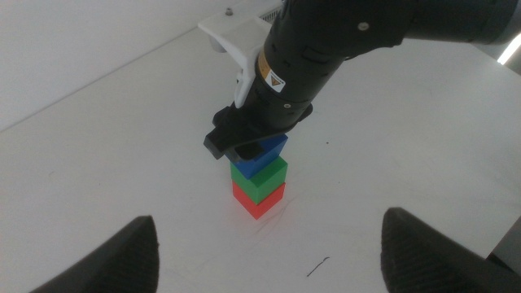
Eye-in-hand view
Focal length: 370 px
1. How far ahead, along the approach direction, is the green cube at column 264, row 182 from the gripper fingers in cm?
28.5cm more.
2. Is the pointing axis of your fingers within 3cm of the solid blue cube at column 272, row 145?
no
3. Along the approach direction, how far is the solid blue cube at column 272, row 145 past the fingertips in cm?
Roughly 26.8cm ahead of the tips.
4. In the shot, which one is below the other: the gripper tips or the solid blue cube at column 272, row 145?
The gripper tips appear below the solid blue cube at column 272, row 145 in the shot.
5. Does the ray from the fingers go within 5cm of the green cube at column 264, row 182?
no
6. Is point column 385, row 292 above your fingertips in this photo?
No.
